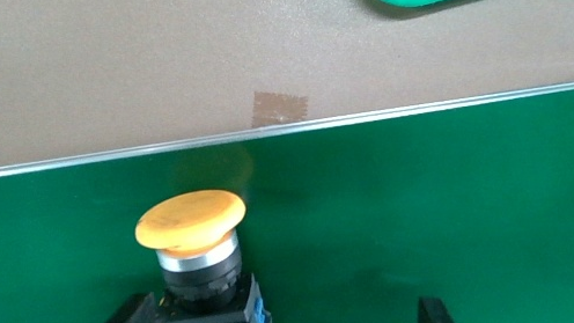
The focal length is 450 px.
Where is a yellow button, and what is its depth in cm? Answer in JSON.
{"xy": [186, 224], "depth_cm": 15.8}
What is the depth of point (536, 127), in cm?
18.0
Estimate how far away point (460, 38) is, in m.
0.241
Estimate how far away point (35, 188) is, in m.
0.181
